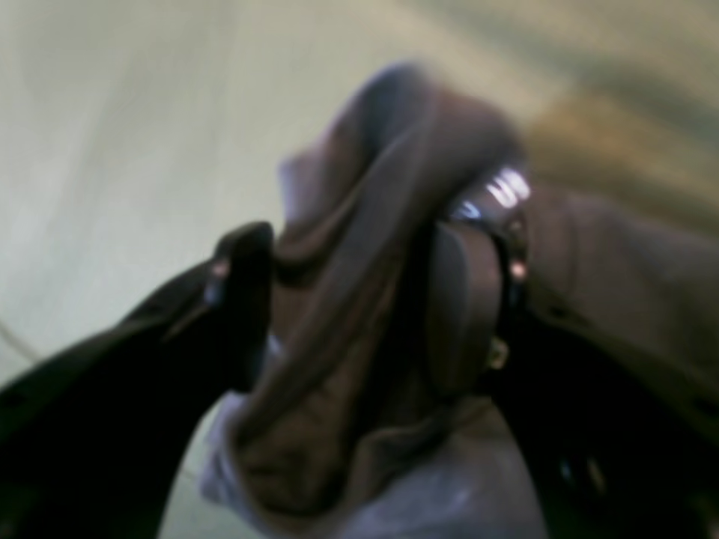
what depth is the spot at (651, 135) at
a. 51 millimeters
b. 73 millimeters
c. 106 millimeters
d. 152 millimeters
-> d
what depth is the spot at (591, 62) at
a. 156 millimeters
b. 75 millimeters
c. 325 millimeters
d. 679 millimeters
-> a
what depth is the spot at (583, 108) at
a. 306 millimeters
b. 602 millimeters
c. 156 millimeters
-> c
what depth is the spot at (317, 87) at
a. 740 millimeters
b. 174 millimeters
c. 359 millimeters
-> b
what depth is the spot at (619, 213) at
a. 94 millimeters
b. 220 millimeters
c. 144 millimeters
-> c
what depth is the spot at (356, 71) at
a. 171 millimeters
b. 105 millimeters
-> a
